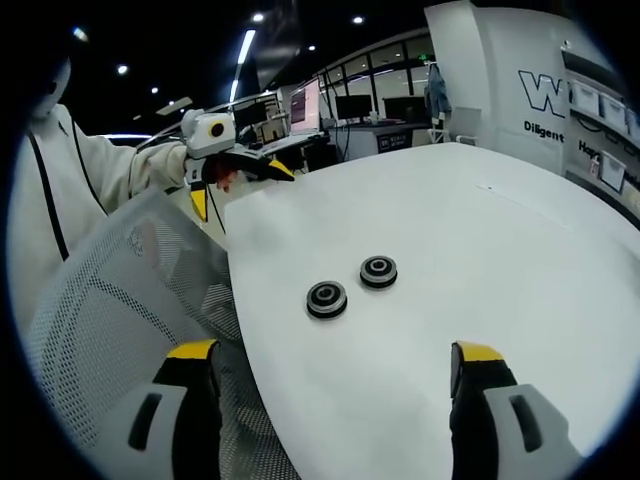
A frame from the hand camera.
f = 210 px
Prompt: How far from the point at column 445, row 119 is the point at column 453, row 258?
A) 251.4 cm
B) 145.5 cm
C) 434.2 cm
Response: A)

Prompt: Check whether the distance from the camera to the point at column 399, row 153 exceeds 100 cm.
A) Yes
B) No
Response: B)

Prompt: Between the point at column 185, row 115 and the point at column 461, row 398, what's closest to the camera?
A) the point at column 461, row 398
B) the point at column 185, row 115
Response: A)

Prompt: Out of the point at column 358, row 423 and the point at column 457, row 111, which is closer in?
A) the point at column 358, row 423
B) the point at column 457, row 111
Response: A)

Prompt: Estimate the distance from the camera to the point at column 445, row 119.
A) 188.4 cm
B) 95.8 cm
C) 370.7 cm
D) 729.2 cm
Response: A)

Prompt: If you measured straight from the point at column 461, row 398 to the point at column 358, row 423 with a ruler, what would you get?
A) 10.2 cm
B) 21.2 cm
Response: A)

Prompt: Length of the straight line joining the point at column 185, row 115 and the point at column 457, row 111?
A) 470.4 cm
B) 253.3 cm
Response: B)

